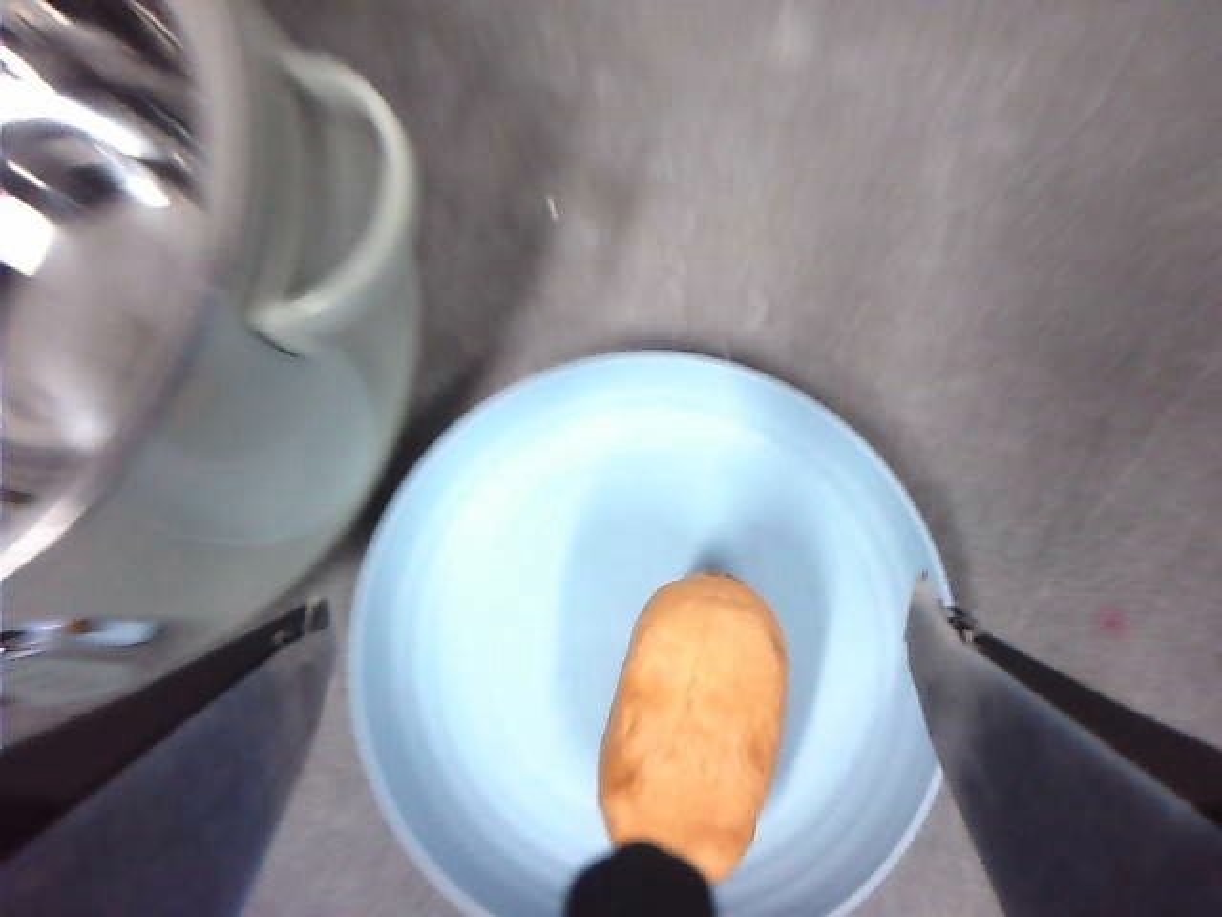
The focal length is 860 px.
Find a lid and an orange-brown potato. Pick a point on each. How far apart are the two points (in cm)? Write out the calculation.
Lid: at (107, 228), depth: about 34.2 cm
Orange-brown potato: at (694, 726), depth: about 24.5 cm
Difference in the image plane: about 28.0 cm
Depth difference = 34.2 - 24.5 = 9.7 cm
Straight-line distance = sqrt(difference in the image plane^2 + depth difference^2) = sqrt(28.0^2 + 9.7^2) = 29.6 cm
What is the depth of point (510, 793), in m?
0.298
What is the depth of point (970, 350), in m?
0.314
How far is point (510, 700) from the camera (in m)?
0.305
